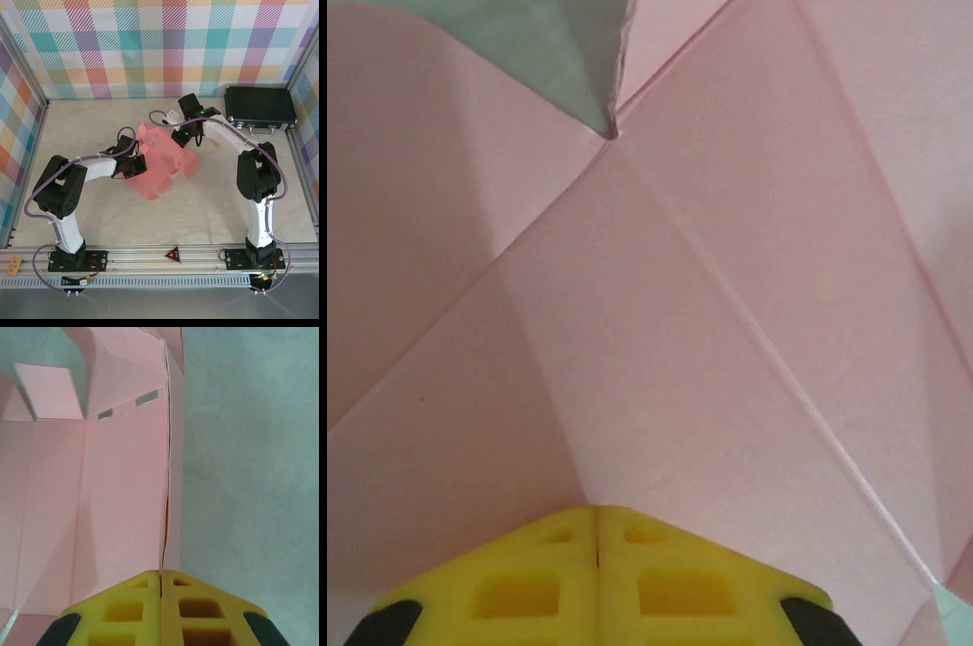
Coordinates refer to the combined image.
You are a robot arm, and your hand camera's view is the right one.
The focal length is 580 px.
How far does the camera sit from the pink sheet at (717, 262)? Approx. 96 mm.
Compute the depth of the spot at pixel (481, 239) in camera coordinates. Approx. 76 mm.
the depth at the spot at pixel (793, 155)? Approx. 102 mm.
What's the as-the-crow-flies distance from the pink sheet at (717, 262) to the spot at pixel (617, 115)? Approx. 29 mm.
